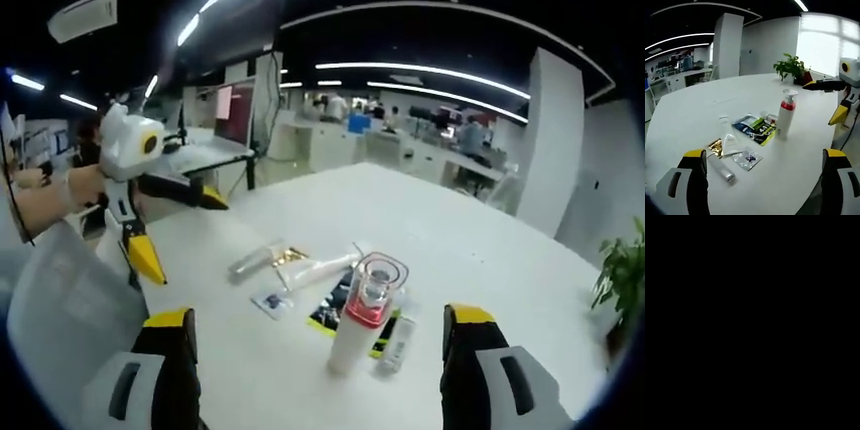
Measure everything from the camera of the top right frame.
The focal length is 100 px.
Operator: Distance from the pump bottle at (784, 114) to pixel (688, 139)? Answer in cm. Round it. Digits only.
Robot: 34
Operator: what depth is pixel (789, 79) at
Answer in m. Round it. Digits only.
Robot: 0.98
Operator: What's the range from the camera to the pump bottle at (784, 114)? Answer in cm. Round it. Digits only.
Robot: 26
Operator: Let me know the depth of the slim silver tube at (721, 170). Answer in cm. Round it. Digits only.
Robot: 18
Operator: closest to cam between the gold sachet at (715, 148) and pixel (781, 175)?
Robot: pixel (781, 175)
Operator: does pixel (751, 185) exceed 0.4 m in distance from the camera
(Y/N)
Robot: N
